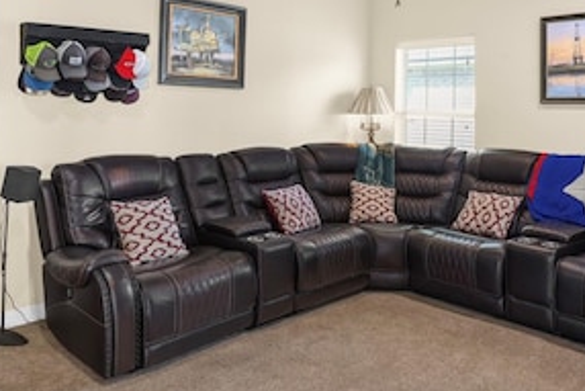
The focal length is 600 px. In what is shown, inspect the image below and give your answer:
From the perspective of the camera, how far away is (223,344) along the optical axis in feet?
12.2

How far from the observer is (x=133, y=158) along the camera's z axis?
13.4 ft

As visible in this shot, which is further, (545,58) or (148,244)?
(545,58)

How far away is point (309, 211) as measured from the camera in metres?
4.66

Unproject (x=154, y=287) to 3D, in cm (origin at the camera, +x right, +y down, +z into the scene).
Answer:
(-74, 47, 333)

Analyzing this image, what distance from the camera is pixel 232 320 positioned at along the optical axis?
3763 millimetres

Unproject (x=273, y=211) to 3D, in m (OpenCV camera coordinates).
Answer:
(-0.14, 0.10, 4.54)

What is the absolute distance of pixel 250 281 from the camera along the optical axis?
380cm

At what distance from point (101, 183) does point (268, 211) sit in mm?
1285

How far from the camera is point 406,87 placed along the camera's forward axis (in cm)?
593

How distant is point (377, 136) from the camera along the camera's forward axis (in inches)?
238

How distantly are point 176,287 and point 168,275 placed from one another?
0.09 meters

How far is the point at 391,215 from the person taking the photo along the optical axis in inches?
196

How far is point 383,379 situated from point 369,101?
3.00 metres

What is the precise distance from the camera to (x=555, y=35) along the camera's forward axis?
15.2 feet

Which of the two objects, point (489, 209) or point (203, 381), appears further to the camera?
point (489, 209)

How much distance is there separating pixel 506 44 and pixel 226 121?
2499 mm

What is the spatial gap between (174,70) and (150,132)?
51cm

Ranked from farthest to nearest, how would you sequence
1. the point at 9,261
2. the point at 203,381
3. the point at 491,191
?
the point at 491,191, the point at 9,261, the point at 203,381

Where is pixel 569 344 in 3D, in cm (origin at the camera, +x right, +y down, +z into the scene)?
(167, 87, 369)

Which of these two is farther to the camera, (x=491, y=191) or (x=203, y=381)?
(x=491, y=191)

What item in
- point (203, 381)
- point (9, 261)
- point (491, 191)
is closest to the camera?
point (203, 381)

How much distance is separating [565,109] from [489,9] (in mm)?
1112
